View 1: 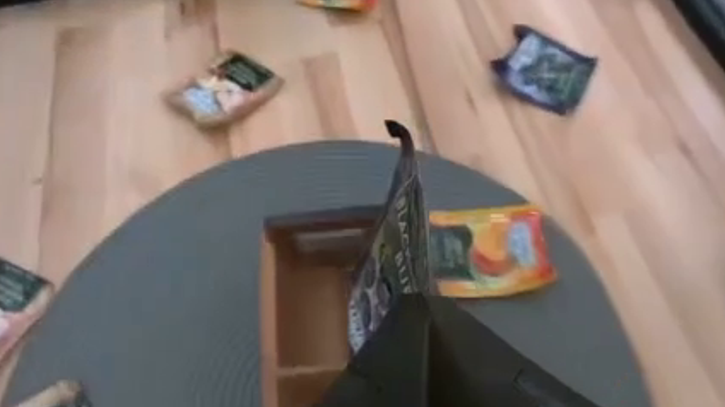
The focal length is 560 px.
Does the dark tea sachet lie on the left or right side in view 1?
right
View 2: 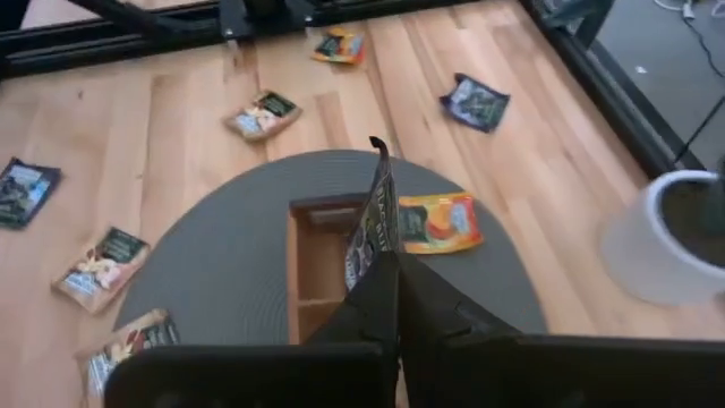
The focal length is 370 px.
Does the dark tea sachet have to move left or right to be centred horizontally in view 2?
left
